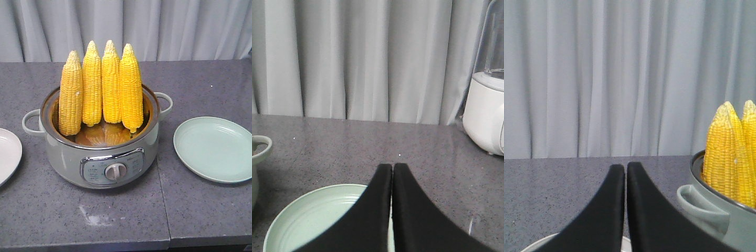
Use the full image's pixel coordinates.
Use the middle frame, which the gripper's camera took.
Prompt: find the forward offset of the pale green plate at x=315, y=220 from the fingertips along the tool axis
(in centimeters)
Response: Approx. 21.4 centimeters

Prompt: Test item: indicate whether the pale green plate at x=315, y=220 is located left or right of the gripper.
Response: Left

